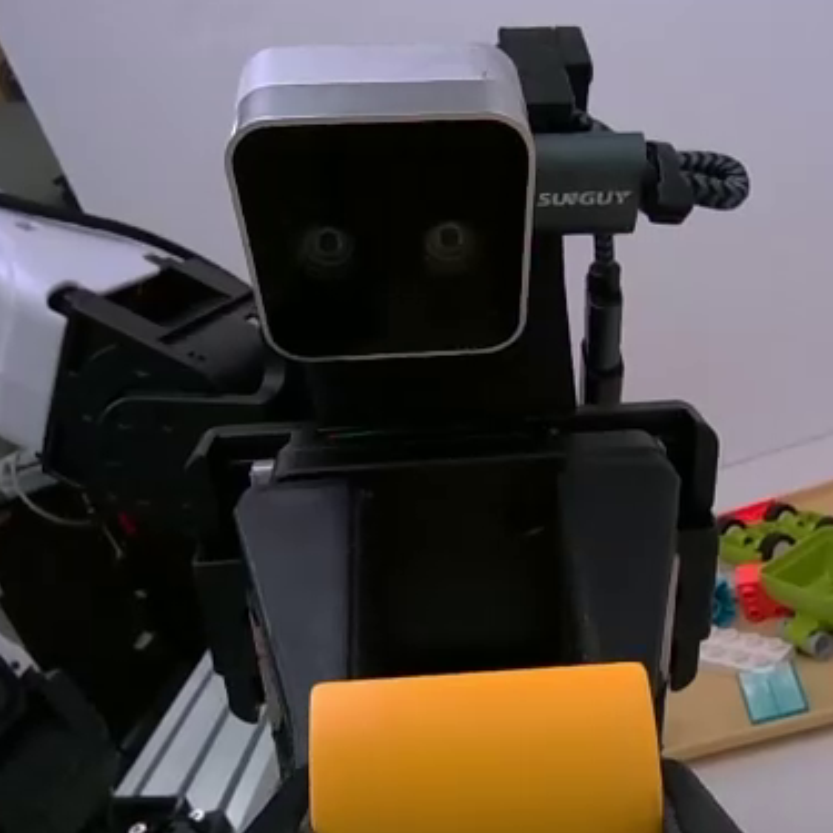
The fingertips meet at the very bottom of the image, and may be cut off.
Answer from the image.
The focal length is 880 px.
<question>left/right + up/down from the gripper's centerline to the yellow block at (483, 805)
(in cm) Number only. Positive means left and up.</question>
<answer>[+0.1, +1.4]</answer>
